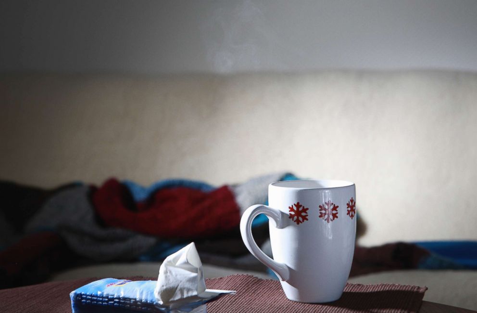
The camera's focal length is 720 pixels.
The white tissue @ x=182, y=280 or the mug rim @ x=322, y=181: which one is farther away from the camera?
mug rim
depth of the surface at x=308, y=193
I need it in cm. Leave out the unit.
69.7
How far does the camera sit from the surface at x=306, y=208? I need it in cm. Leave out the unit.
69.9
